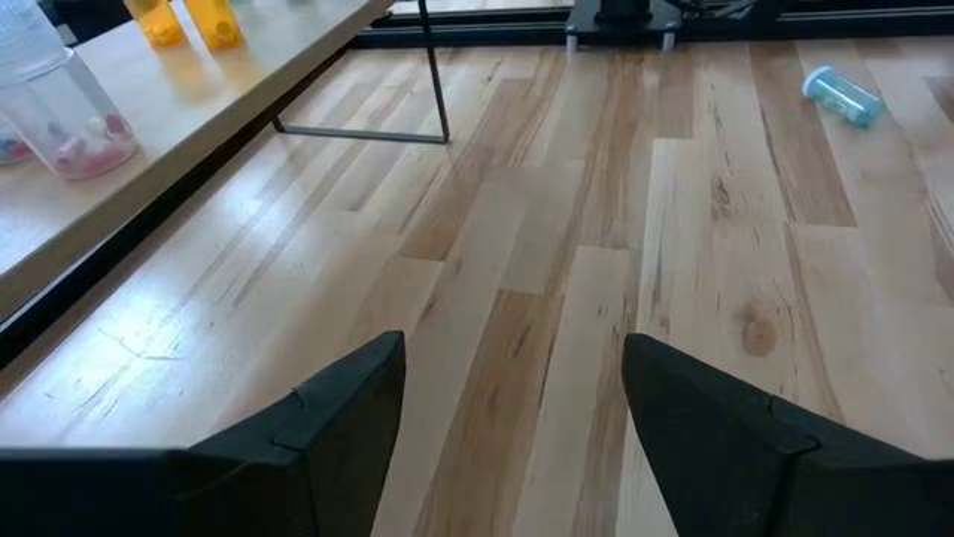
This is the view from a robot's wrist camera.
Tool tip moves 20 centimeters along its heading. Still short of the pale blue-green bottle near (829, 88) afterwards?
Yep
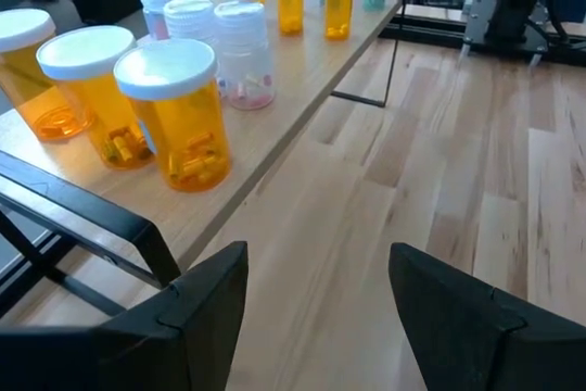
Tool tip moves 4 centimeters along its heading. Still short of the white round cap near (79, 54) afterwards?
Yep
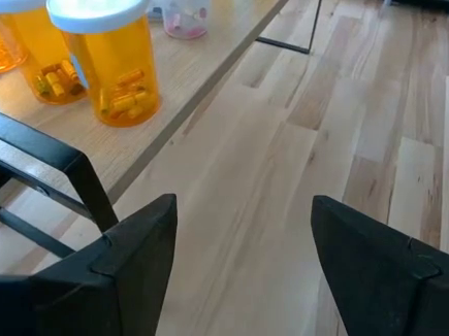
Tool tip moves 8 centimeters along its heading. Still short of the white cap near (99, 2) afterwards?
Nope
